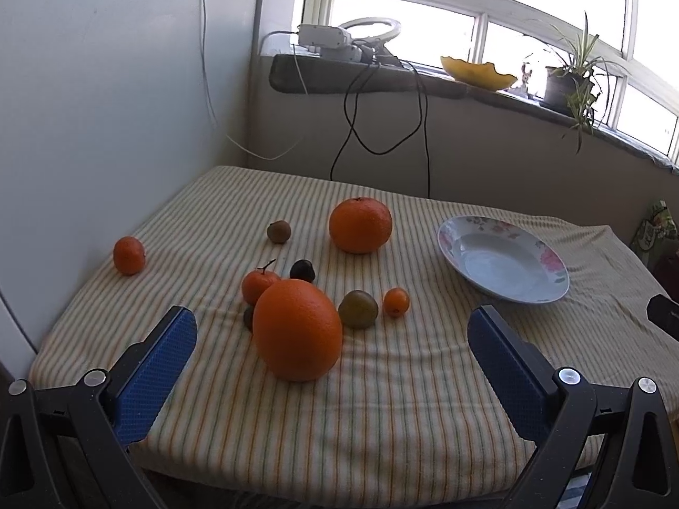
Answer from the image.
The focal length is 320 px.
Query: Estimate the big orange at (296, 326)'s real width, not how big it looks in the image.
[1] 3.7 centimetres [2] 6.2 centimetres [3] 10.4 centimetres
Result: [2] 6.2 centimetres
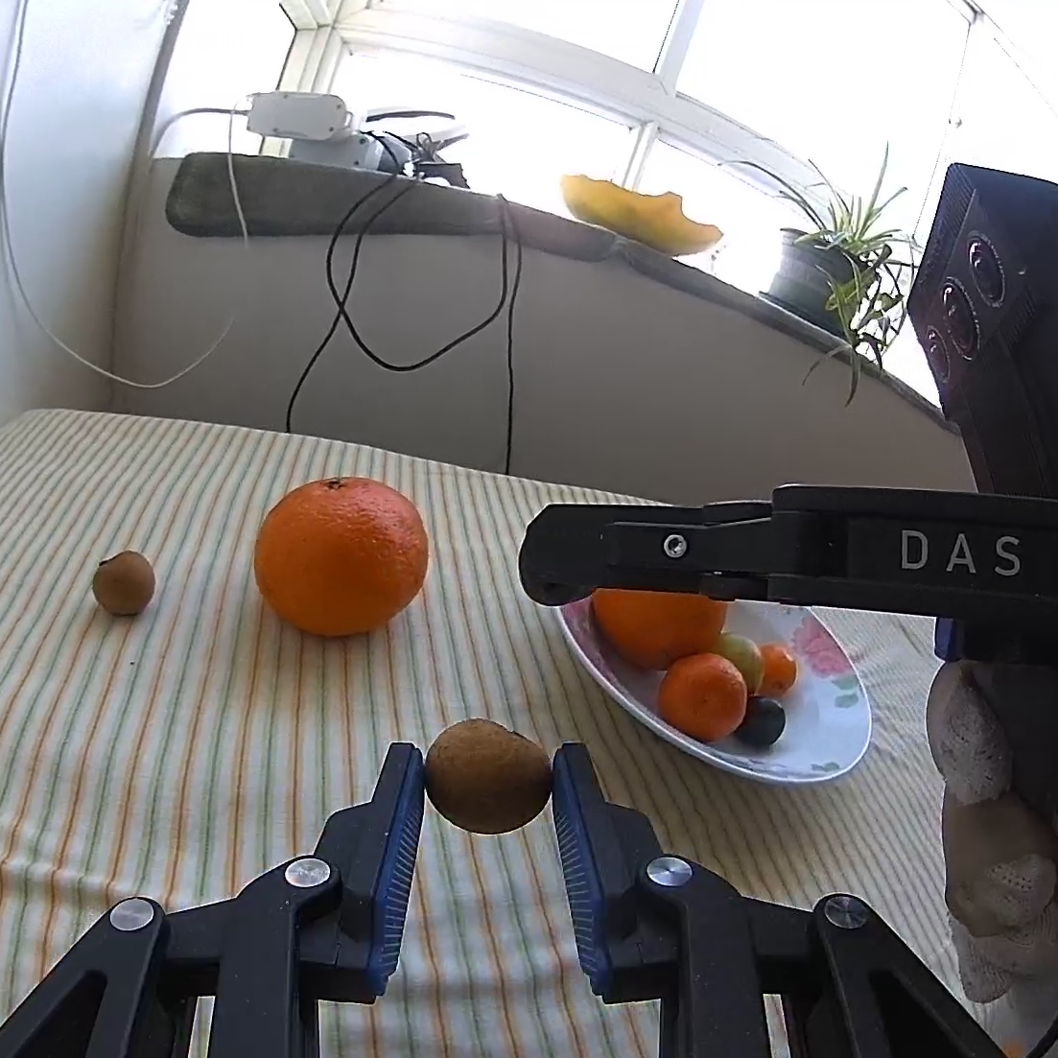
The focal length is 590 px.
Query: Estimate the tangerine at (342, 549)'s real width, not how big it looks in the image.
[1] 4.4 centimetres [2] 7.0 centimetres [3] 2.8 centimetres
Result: [2] 7.0 centimetres
